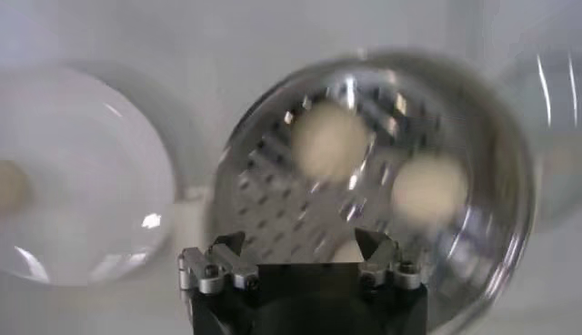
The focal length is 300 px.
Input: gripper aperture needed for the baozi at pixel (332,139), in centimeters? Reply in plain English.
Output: The breadth of the baozi at pixel (332,139) is about 7.5 centimeters.
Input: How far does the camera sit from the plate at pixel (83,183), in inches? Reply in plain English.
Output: The plate at pixel (83,183) sits 16.9 inches from the camera.
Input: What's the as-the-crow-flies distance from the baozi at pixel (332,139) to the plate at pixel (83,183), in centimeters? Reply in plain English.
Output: Going straight from the baozi at pixel (332,139) to the plate at pixel (83,183) covers 37.7 centimeters.
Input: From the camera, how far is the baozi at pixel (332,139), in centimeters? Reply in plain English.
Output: The baozi at pixel (332,139) lies at roughly 27.3 centimeters from the camera.
